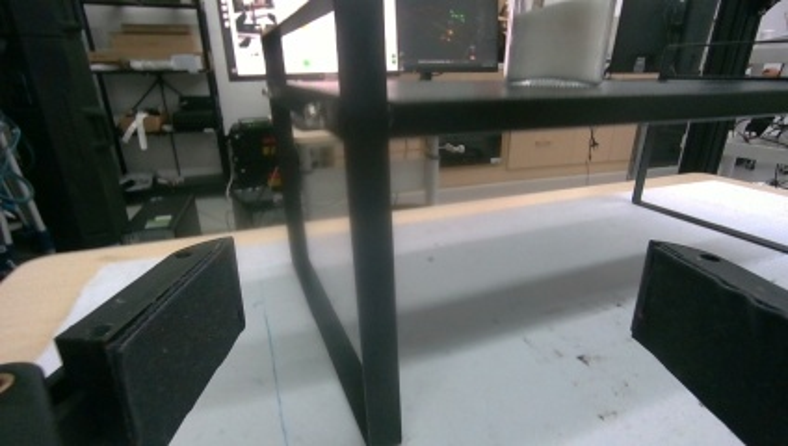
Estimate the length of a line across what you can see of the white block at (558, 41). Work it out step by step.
True size ≈ 5.7 cm
Edges: (510, 41), (610, 41)
Size in the image = 610 − 510 = 100 px
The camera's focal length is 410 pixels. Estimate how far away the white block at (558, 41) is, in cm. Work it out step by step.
Depth = focal length × true size ÷ size in the image = 410 × 5.7 ÷ 100 = 23.4 cm
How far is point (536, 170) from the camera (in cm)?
288.4
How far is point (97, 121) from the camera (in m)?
1.881
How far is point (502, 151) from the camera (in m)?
2.768
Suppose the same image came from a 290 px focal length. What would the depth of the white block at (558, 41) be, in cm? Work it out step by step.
Depth = focal length × true size ÷ size in the image = 290 × 5.7 ÷ 100 = 16.5 cm
